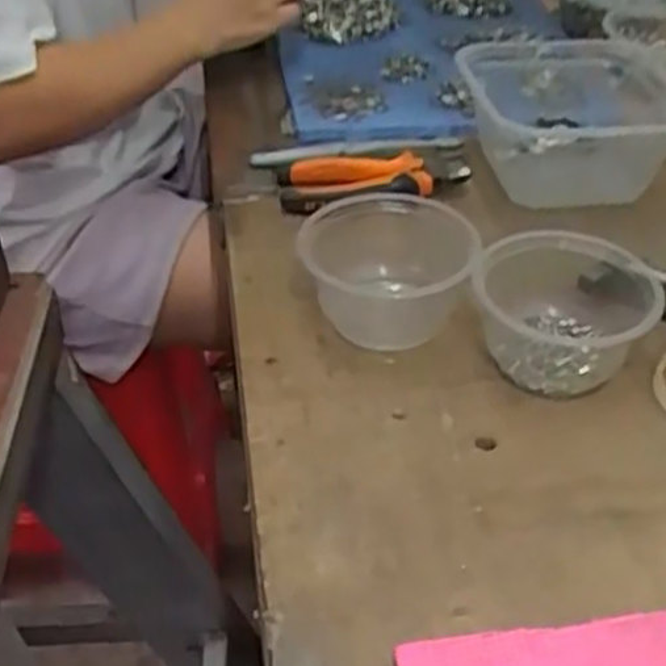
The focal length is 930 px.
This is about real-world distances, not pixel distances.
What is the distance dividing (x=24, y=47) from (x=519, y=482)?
486 mm

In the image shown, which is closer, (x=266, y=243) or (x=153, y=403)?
(x=266, y=243)

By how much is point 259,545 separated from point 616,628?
0.613 feet

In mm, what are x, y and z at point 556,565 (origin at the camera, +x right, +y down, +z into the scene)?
(117, 122, 477)

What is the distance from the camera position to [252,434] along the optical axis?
1.777 ft

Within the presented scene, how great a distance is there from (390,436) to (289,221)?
24.1 cm

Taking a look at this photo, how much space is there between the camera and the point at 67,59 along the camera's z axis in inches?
31.11

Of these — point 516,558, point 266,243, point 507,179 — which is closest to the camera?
point 516,558

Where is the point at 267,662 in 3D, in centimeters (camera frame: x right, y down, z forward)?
(-3.1, 15.8, 44.0)

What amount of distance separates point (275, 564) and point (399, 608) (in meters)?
0.069

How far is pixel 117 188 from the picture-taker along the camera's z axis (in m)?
0.956

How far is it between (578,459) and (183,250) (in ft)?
1.710

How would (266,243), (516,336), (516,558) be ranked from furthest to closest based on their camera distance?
1. (266,243)
2. (516,336)
3. (516,558)

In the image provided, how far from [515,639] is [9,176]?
645 millimetres

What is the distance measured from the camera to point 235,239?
71.5 cm

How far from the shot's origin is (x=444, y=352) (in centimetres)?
60.0

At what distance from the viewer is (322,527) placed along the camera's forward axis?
1.625ft

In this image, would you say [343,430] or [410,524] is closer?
[410,524]

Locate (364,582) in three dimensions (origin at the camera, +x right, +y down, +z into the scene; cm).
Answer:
(1.6, 12.7, 46.9)

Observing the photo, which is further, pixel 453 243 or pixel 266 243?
pixel 266 243

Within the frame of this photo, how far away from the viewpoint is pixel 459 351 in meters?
0.602

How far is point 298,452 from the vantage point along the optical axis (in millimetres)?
538

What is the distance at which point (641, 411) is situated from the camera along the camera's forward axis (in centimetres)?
56.7
